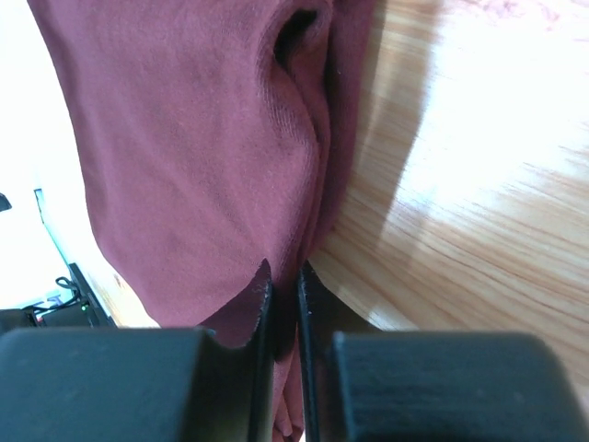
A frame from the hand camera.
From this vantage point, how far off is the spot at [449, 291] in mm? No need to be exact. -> 104 mm
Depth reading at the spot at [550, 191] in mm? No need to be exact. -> 79 mm
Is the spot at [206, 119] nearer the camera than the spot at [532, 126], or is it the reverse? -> the spot at [532, 126]
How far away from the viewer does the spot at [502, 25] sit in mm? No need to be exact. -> 77 mm
